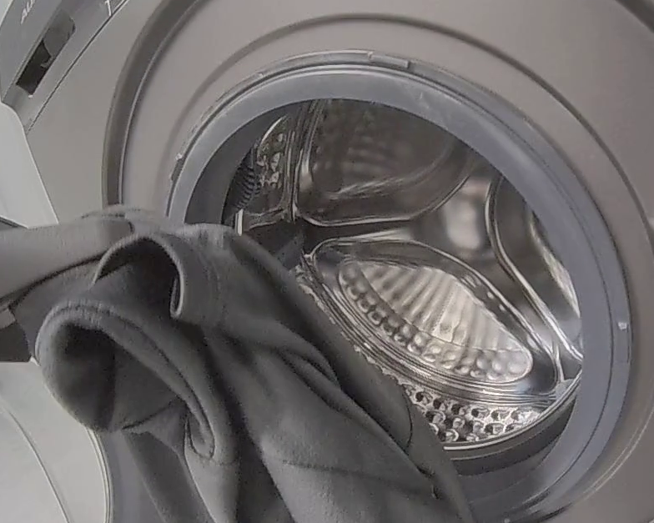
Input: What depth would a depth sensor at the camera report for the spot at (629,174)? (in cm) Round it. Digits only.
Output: 15
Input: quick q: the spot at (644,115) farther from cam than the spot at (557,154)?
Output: No.
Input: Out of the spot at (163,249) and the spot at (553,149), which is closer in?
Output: spot at (163,249)
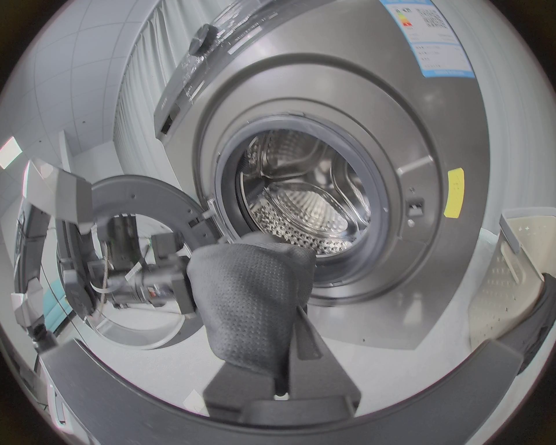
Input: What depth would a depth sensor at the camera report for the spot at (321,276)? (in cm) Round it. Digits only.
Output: 28
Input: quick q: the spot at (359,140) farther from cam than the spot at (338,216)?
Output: No.
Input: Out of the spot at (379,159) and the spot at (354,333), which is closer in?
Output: spot at (379,159)
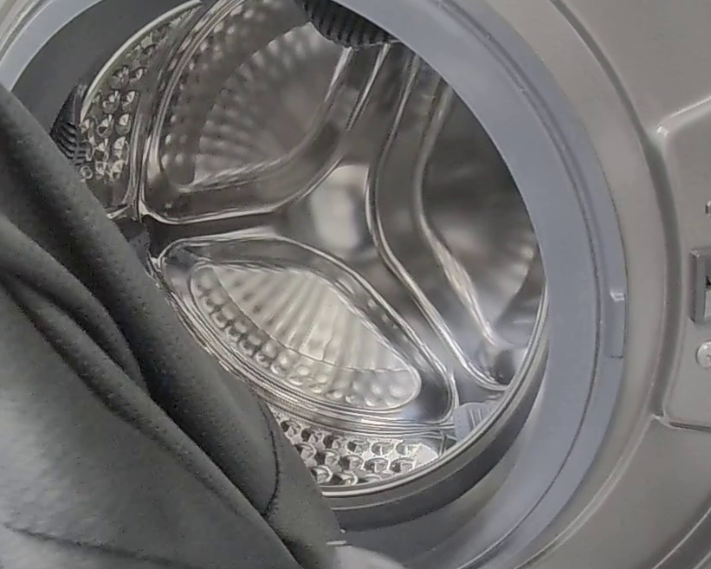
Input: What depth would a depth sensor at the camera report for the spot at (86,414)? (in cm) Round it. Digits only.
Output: 6
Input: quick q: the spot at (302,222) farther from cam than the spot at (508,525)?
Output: Yes.
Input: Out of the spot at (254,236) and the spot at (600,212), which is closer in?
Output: spot at (600,212)
